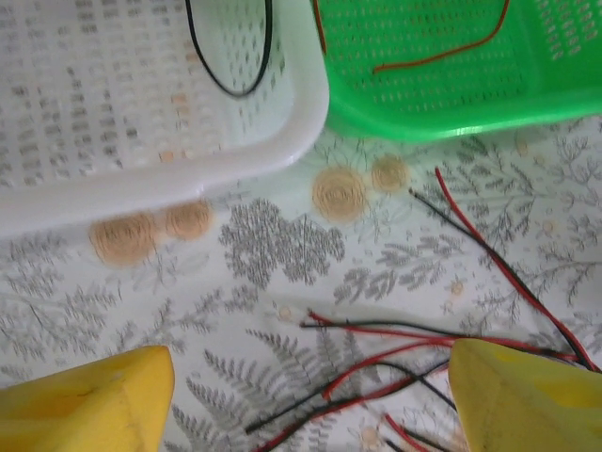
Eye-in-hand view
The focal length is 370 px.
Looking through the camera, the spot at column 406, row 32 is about 289 mm away.
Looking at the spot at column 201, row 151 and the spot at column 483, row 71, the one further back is the spot at column 483, row 71.
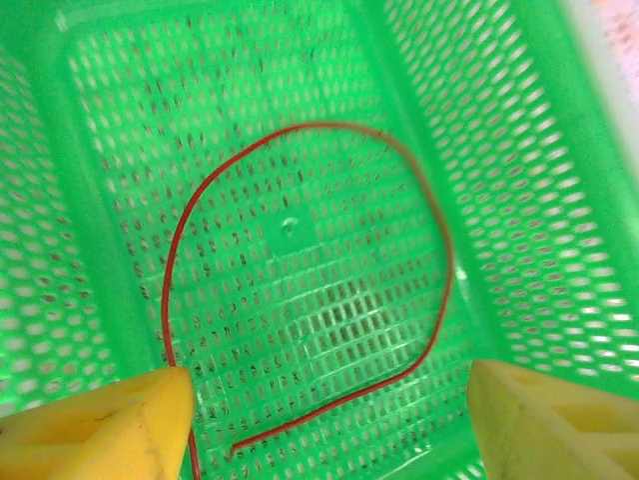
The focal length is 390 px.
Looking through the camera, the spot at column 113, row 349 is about 184 mm away.
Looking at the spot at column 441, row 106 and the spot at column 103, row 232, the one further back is the spot at column 441, row 106.
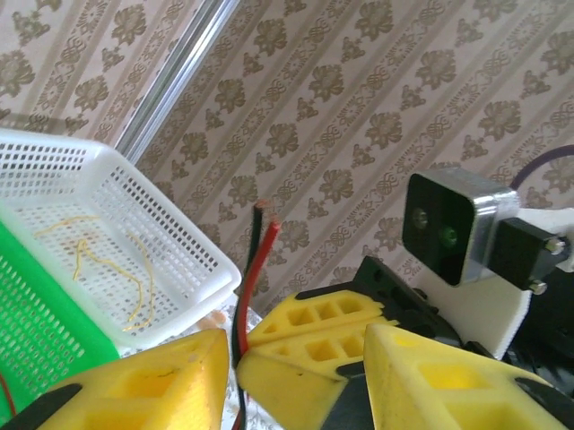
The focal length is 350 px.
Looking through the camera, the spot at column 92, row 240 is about 546 mm away.
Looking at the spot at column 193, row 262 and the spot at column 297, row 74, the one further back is the spot at column 297, row 74.
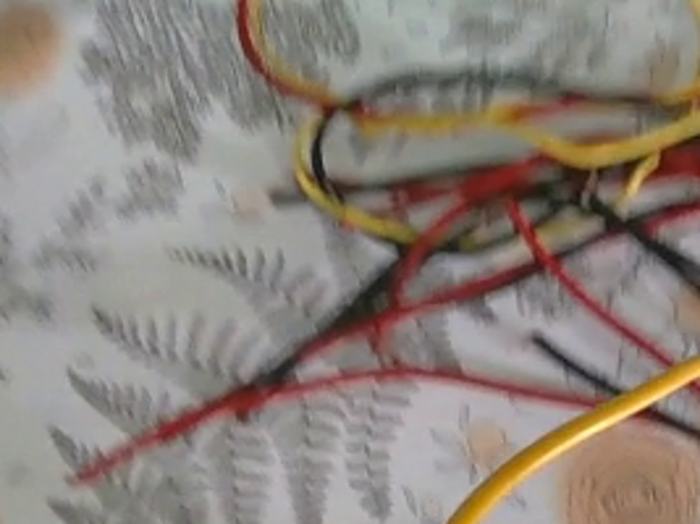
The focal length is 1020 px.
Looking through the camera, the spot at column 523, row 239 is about 289 mm away.
